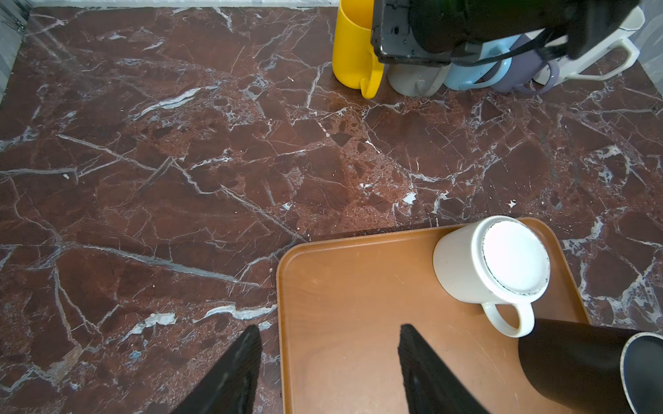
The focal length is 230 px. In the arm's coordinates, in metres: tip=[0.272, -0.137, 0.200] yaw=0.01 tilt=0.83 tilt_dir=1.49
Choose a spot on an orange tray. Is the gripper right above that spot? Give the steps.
Orange tray: pixel (355, 286)
Where the gripper would land: (311, 314)
Offset right in the picture ≈ 0.053 m
Offset up in the picture ≈ 0.027 m
Picture right, in the arm's axes = (cos(yaw), sin(yaw)) = (cos(0.01), sin(0.01)) = (1.000, 0.010)
Picture up, in the arm's axes = (-sin(yaw), cos(yaw)) = (-0.010, 1.000)
Move = offset right * picture right + offset up * picture up = 0.053 * (1.000, 0.010) + 0.027 * (-0.010, 1.000) = (0.053, 0.028) m
Target = tip + move = (0.272, -0.137) + (0.053, 0.028) = (0.325, -0.109) m
Distance to move = sqrt(0.053^2 + 0.028^2) = 0.060 m
Lined up (within 0.02 m)? 0.060 >= 0.02, so no
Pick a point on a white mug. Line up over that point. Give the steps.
White mug: pixel (491, 260)
Where the gripper would land: (311, 314)
Offset right in the picture ≈ 0.171 m
Offset up in the picture ≈ 0.046 m
Picture right, in the arm's axes = (cos(yaw), sin(yaw)) = (cos(0.01), sin(0.01)) = (1.000, 0.010)
Picture up, in the arm's axes = (-sin(yaw), cos(yaw)) = (-0.010, 1.000)
Move = offset right * picture right + offset up * picture up = 0.171 * (1.000, 0.010) + 0.046 * (-0.010, 1.000) = (0.171, 0.048) m
Target = tip + move = (0.272, -0.137) + (0.171, 0.048) = (0.443, -0.089) m
Distance to move = sqrt(0.171^2 + 0.048^2) = 0.178 m
Already lined up (within 0.02 m)? 0.178 >= 0.02, so no
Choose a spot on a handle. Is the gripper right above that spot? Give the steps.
Handle: pixel (523, 308)
Where the gripper would land: (311, 314)
Offset right in the picture ≈ 0.203 m
Offset up in the picture ≈ 0.006 m
Picture right, in the arm's axes = (cos(yaw), sin(yaw)) = (cos(0.01), sin(0.01)) = (1.000, 0.010)
Picture up, in the arm's axes = (-sin(yaw), cos(yaw)) = (-0.010, 1.000)
Move = offset right * picture right + offset up * picture up = 0.203 * (1.000, 0.010) + 0.006 * (-0.010, 1.000) = (0.203, 0.008) m
Target = tip + move = (0.272, -0.137) + (0.203, 0.008) = (0.475, -0.129) m
Distance to move = sqrt(0.203^2 + 0.008^2) = 0.203 m
Lined up (within 0.02 m)? 0.203 >= 0.02, so no
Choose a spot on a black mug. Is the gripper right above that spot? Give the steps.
Black mug: pixel (595, 368)
Where the gripper would land: (311, 314)
Offset right in the picture ≈ 0.250 m
Offset up in the picture ≈ -0.040 m
Picture right, in the arm's axes = (cos(yaw), sin(yaw)) = (cos(0.01), sin(0.01)) = (1.000, 0.010)
Picture up, in the arm's axes = (-sin(yaw), cos(yaw)) = (-0.010, 1.000)
Move = offset right * picture right + offset up * picture up = 0.250 * (1.000, 0.010) + (-0.040) * (-0.010, 1.000) = (0.250, -0.037) m
Target = tip + move = (0.272, -0.137) + (0.250, -0.037) = (0.522, -0.174) m
Distance to move = sqrt(0.250^2 + (-0.037)^2) = 0.253 m
Lined up (within 0.02 m)? 0.253 >= 0.02, so no
